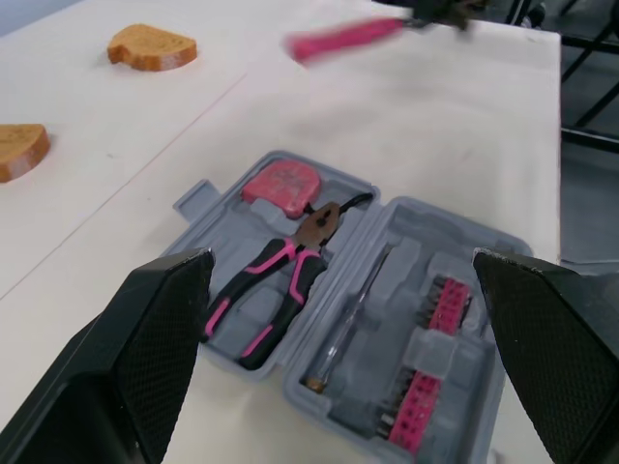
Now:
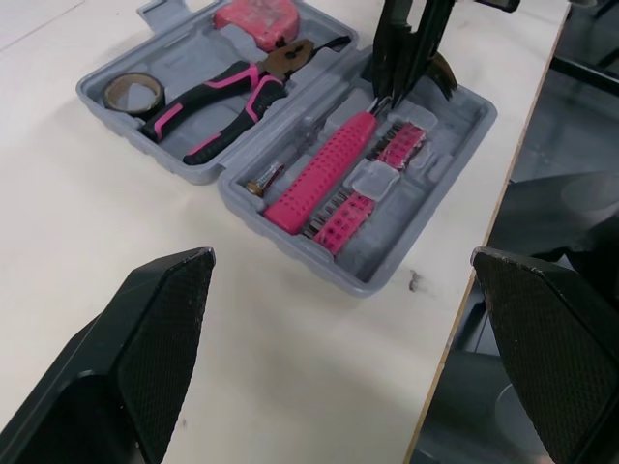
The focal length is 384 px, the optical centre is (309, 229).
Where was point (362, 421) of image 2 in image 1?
out of view
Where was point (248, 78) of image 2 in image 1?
[286, 256]
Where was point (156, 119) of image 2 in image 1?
[205, 319]
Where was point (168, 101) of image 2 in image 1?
[214, 296]
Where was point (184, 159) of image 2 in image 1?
[240, 361]
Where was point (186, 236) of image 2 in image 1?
[254, 451]
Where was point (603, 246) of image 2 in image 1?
out of view
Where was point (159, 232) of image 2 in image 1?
[225, 451]
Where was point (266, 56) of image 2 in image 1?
[297, 226]
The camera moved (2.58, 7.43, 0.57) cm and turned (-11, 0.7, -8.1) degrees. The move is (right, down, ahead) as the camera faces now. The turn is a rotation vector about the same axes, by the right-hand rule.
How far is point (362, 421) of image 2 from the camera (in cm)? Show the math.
Match in image 1: out of view, so can't triangulate
Depth ≈ 19.6 cm
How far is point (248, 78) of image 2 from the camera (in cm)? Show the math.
Match in image 1: (286, 256)
Lens distortion: small
Corrected for the turn = (286, 256) rotated by (11, -0.7, 8.1) degrees = (283, 178)
Disparity in y = 178 - 78 = 100 px
Pixels from centre = 178 - 229 = -51 px
Depth = (focal length * move down - pixels from centre * move ahead) / disparity = (384 * 7.43 - (-51) * 0.57) / 100 = (2853.12 - (-29.07)) / 100 = 2882.19 / 100 = 28.8 cm
